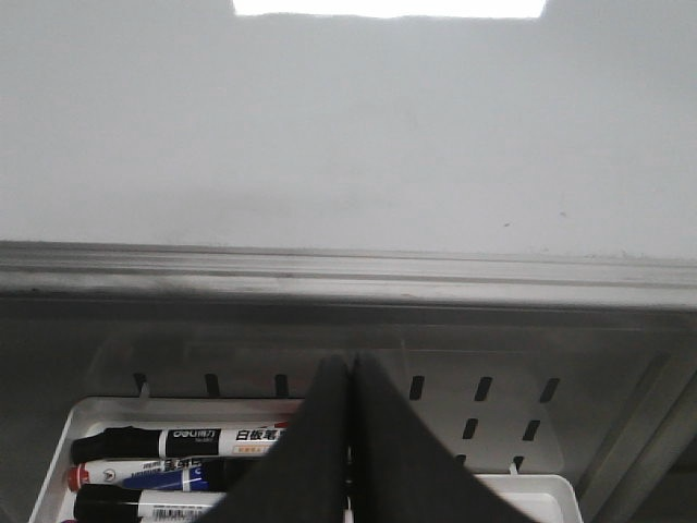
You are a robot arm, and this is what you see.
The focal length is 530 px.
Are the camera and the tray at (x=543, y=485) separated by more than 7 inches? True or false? true
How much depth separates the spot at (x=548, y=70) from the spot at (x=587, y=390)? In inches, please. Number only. 3.9
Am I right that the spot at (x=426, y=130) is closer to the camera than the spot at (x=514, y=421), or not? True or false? true
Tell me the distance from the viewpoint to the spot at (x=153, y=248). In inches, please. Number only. 7.6
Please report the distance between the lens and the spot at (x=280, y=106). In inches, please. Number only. 7.9
